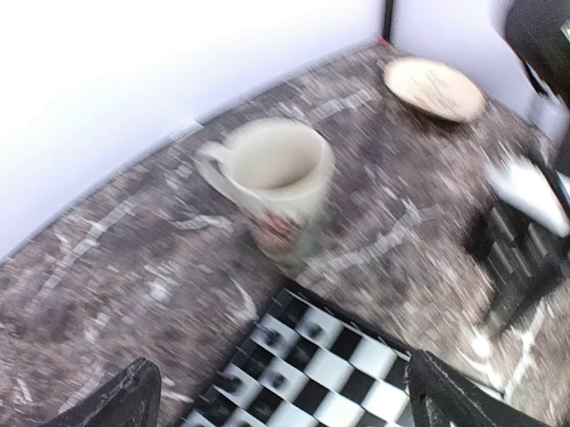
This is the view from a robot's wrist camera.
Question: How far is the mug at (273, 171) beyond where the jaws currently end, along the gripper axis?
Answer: 24.3 centimeters

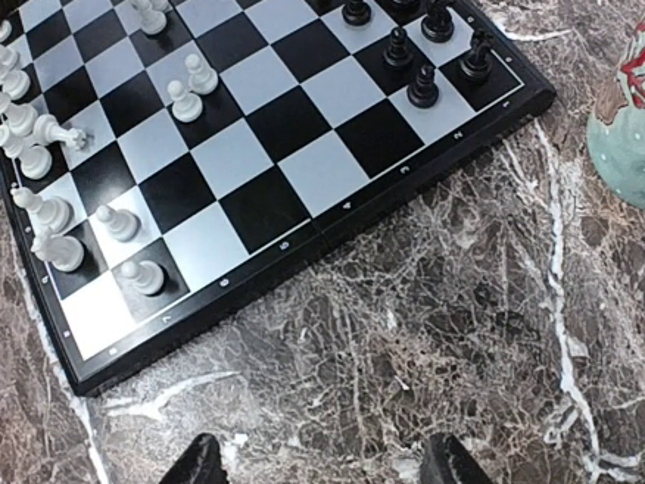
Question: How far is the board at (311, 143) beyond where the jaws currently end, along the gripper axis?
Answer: 16.6 centimeters

